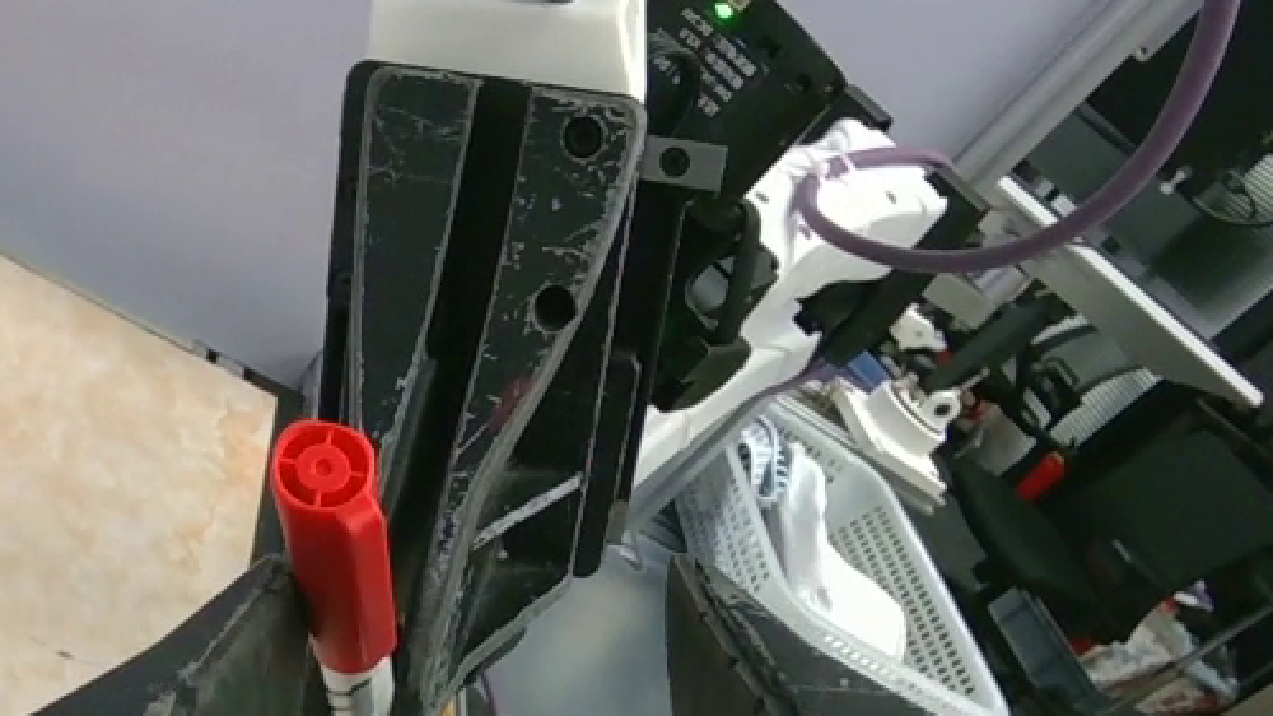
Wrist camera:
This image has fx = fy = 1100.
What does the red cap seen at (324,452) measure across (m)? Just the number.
0.012
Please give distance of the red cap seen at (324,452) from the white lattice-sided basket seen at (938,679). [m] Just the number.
0.940
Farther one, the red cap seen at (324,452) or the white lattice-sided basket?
white lattice-sided basket
